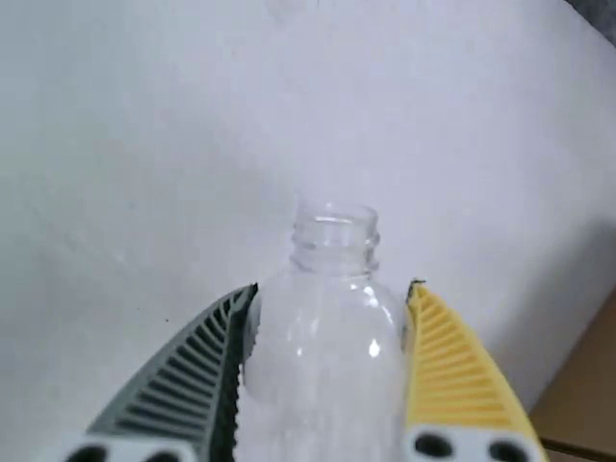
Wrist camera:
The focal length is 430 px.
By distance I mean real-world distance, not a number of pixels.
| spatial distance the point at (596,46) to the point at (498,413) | 33.6 centimetres |
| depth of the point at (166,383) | 8.8 centimetres |
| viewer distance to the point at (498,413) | 8.1 centimetres |
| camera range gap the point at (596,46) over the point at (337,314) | 21.2 centimetres |
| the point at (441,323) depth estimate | 11.0 centimetres |
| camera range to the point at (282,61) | 24.0 centimetres |
